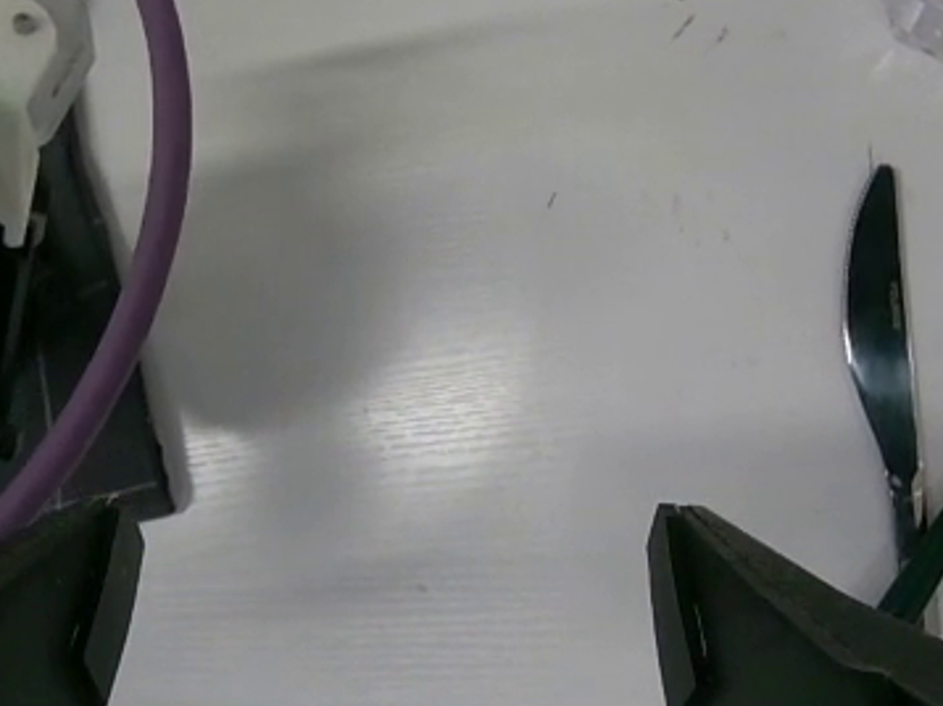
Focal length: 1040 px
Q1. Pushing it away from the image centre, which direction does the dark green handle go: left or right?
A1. right

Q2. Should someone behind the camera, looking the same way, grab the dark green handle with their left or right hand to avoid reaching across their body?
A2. right

